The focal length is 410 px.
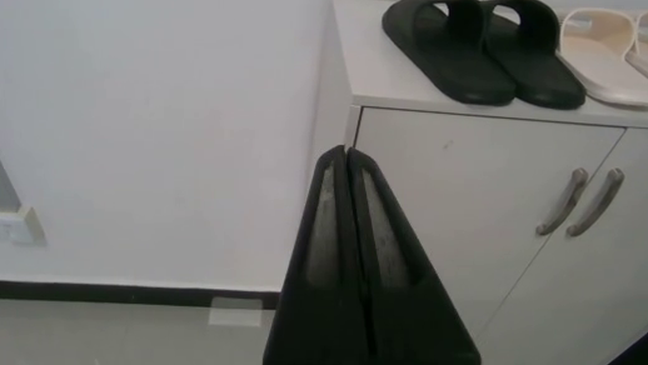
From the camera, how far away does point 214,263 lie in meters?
0.752

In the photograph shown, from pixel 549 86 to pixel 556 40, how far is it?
8.7 centimetres

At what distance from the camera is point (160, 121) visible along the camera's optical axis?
55.3 centimetres

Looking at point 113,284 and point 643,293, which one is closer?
point 643,293

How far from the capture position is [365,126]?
28.8 centimetres

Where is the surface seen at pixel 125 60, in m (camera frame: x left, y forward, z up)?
(0.246, 0.494, 0.152)

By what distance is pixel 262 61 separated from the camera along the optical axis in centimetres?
51.0

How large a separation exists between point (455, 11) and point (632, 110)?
0.519 ft

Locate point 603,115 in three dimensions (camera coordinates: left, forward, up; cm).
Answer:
(-20.7, 30.6, 5.0)

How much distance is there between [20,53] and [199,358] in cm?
57.7

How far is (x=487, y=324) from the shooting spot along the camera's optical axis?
49.8 centimetres

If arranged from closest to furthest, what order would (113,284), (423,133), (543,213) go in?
(423,133) < (543,213) < (113,284)

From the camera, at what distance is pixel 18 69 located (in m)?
0.491

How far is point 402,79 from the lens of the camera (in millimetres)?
297

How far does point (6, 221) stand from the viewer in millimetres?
623

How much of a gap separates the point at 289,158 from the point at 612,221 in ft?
1.296

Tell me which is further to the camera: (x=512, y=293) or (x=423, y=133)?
(x=512, y=293)

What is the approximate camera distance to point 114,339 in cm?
75.5

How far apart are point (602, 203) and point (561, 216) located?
34 mm

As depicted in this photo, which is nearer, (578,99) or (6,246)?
(578,99)

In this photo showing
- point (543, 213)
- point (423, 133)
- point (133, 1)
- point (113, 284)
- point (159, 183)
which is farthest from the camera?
point (113, 284)

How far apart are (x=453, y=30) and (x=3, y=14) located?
19.46 inches

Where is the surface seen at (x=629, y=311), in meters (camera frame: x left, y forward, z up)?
(-0.364, 0.494, -0.154)
